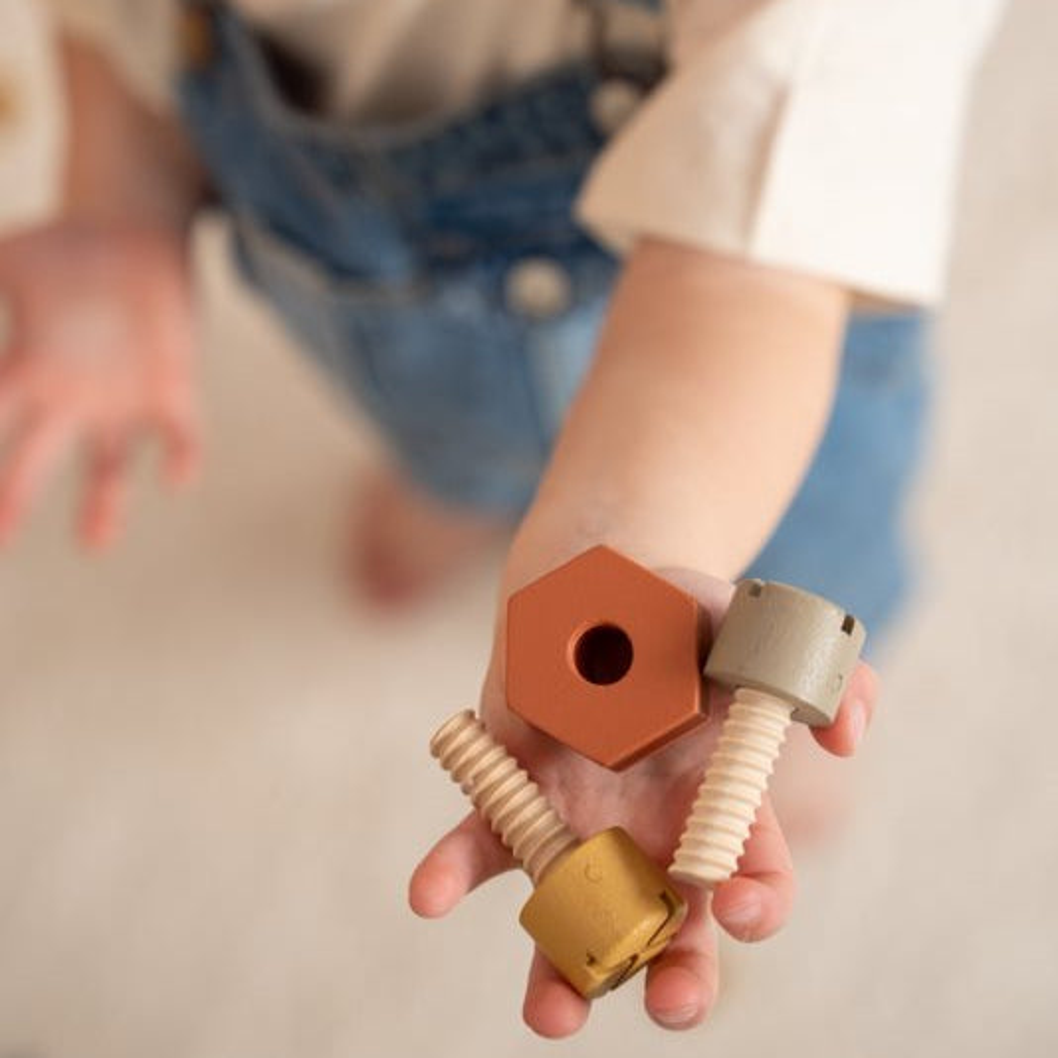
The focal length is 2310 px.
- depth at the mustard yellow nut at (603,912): 451 mm
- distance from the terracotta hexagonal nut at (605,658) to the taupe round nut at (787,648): 45 mm
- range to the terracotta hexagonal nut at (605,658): 485 mm
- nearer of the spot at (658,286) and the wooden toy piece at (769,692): the wooden toy piece at (769,692)
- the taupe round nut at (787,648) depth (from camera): 458 mm
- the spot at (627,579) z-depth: 483 mm
